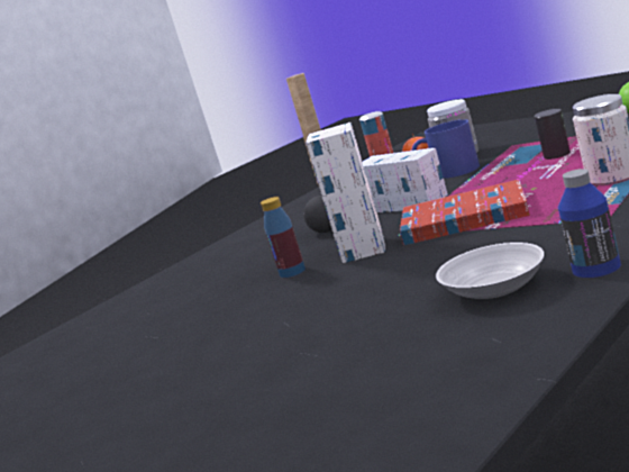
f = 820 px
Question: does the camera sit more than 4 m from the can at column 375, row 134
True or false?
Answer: False

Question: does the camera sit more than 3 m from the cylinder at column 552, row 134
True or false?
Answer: False

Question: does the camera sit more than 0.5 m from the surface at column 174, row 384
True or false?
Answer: True

